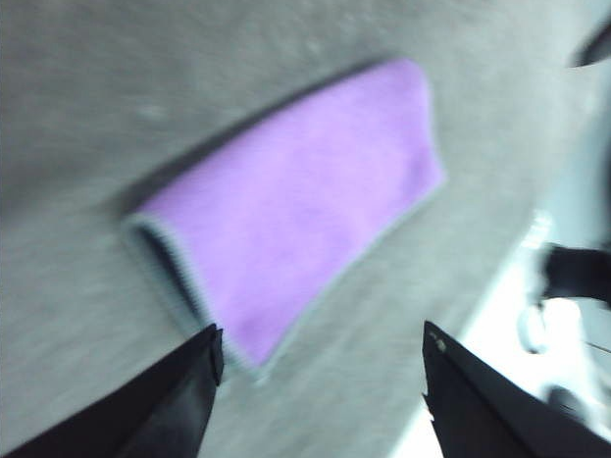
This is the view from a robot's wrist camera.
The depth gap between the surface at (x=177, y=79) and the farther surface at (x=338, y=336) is 8.2 cm.
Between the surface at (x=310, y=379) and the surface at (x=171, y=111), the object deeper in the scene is the surface at (x=310, y=379).
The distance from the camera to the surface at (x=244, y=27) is 26.6 cm.
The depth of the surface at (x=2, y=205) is 18.8 cm.
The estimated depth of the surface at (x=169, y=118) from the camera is 23.4 cm.
